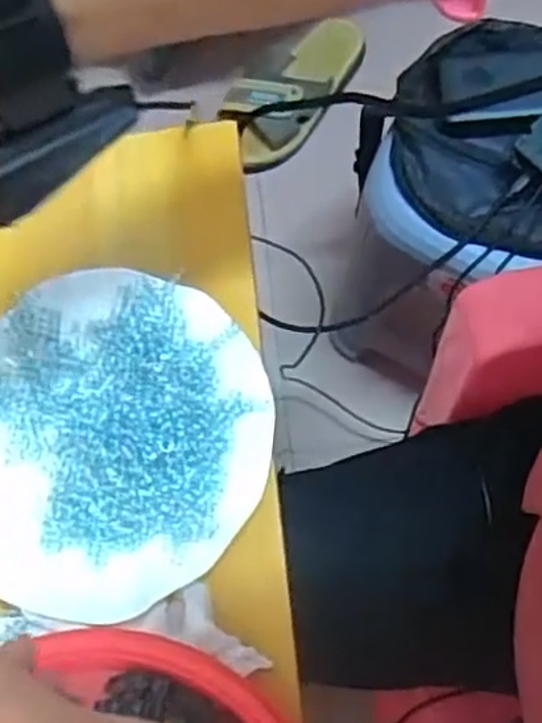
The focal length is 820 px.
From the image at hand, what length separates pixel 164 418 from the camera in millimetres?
449

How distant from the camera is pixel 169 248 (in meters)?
0.498

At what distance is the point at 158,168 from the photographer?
19.95 inches

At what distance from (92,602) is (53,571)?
0.098 ft

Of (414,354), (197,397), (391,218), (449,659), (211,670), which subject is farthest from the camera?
(414,354)

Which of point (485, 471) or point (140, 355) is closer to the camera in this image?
point (140, 355)

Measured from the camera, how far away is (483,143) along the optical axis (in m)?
0.728

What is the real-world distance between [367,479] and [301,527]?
0.055 m

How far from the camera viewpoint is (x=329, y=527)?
1.735ft

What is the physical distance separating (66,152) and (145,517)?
20.2cm

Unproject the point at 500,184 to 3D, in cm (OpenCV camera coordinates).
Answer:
(20.5, -15.9, 71.9)

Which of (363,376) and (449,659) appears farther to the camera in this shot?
(363,376)

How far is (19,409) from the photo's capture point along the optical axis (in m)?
0.468

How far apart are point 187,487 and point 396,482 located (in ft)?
0.540

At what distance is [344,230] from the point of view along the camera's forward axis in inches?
40.72

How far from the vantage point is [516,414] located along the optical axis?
1.806 feet

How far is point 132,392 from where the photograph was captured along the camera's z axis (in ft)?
1.500

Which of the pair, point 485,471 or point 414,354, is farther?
point 414,354

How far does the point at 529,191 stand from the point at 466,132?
85 millimetres

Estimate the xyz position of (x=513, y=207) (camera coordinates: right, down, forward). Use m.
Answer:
(0.211, -0.134, 0.700)

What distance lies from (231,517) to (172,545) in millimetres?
34

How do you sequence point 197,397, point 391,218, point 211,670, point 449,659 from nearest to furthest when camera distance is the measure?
point 211,670
point 197,397
point 449,659
point 391,218

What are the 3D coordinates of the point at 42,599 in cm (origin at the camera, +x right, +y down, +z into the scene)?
(-11.5, 12.0, 42.3)
